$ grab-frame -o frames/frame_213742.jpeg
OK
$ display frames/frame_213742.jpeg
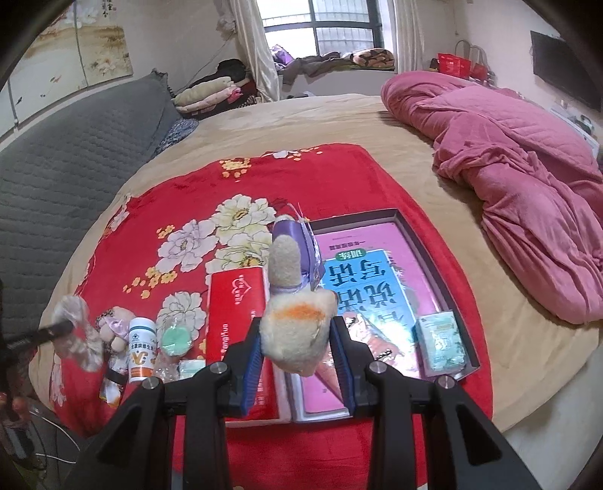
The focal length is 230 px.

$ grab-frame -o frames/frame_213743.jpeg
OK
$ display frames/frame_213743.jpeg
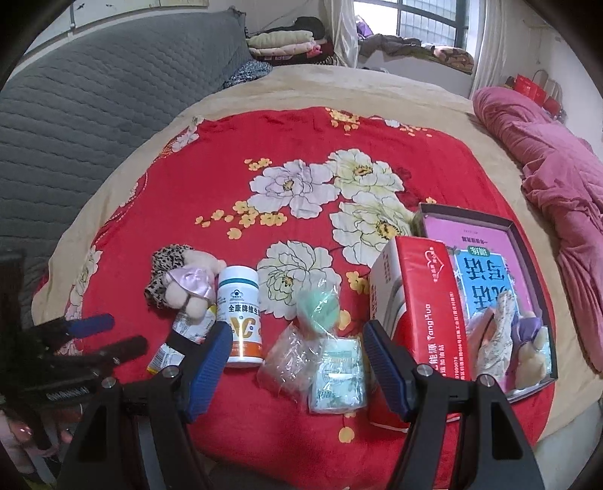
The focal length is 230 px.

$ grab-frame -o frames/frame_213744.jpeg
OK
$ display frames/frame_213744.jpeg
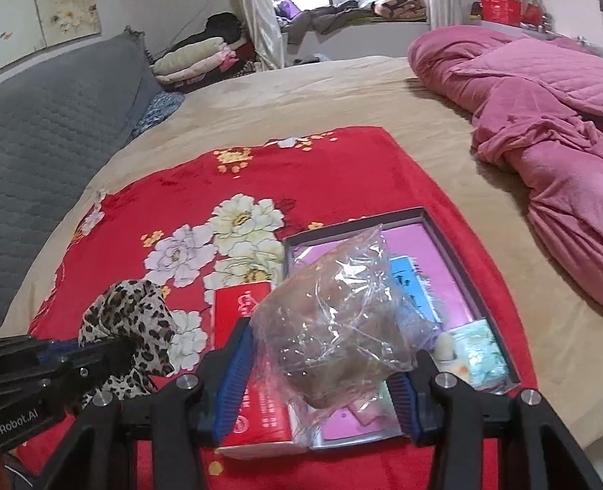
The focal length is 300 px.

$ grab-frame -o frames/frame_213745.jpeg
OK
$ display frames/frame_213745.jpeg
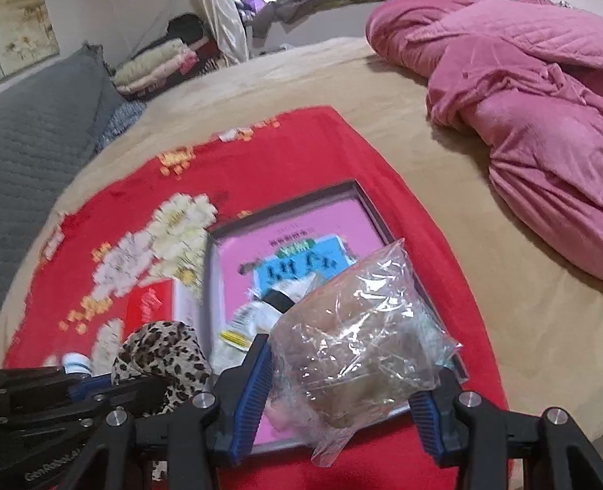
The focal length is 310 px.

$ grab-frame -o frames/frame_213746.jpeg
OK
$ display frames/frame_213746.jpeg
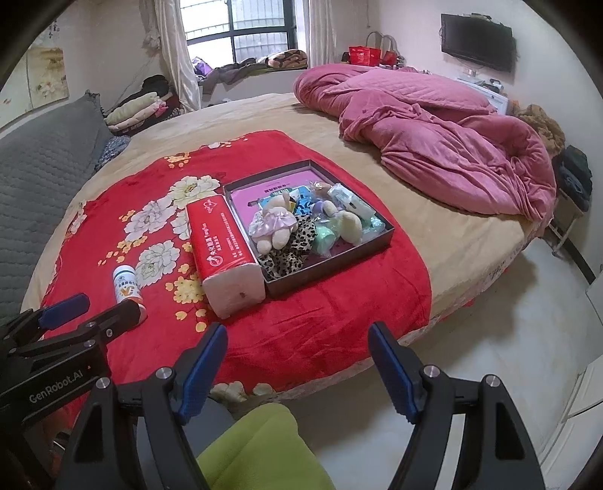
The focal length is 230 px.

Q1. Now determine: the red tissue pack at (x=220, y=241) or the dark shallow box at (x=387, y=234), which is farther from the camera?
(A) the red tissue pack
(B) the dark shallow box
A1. B

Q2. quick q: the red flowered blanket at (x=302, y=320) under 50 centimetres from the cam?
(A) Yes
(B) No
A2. A

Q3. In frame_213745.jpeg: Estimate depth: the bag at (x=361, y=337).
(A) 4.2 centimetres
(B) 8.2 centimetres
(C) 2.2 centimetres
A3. B

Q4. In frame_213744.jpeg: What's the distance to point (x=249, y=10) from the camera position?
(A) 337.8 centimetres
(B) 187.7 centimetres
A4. B

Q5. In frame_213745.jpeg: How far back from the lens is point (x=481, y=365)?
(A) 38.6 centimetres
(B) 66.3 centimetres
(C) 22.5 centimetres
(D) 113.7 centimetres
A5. C

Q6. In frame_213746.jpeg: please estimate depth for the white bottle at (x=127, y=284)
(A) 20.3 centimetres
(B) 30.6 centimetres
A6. B

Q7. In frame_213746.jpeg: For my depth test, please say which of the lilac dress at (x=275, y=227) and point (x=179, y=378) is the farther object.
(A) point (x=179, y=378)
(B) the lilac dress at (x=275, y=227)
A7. B

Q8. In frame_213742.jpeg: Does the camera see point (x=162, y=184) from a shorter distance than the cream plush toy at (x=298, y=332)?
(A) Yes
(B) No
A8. B

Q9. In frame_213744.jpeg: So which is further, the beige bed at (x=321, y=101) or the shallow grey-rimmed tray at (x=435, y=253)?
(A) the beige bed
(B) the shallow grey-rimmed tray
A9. A

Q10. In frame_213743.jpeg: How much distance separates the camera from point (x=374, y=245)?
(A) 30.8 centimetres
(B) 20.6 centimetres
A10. A

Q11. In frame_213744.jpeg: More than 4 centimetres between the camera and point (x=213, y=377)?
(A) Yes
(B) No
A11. A

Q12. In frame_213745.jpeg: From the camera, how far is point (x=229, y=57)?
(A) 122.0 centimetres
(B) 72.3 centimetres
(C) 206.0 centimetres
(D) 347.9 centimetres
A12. C

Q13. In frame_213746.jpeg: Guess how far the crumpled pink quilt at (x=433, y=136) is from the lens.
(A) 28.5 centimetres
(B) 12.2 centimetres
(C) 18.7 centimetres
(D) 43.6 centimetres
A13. D

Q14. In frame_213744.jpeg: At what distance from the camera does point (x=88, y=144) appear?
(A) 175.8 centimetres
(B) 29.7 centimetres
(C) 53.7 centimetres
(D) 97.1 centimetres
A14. D

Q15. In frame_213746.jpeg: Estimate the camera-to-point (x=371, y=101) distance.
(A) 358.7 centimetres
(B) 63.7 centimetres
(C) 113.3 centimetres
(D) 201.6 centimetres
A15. B

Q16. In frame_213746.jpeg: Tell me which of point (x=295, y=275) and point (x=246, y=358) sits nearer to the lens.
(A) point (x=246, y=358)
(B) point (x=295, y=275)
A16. A

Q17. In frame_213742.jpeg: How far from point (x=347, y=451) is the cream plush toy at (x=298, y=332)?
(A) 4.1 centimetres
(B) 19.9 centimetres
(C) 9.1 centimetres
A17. B

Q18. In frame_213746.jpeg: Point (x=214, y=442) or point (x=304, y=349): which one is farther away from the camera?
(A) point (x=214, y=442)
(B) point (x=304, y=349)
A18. B

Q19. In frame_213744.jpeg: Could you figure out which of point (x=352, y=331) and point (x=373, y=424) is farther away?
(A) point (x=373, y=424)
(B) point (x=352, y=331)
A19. A

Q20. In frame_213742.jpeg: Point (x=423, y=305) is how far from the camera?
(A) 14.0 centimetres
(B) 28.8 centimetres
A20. B

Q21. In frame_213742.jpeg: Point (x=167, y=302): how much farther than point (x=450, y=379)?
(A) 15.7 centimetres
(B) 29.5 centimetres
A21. B

